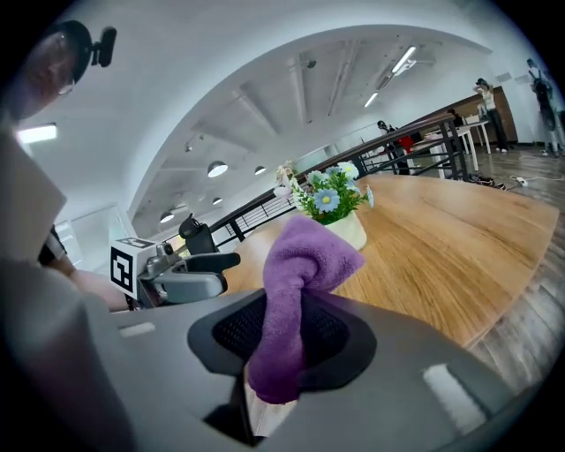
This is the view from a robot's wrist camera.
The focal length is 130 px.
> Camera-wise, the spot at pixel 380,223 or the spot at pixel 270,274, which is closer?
spot at pixel 270,274
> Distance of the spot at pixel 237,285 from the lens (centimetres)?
36.6
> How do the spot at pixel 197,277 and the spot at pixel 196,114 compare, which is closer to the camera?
spot at pixel 197,277
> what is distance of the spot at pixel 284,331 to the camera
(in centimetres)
8.5
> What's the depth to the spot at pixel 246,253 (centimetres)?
60.7
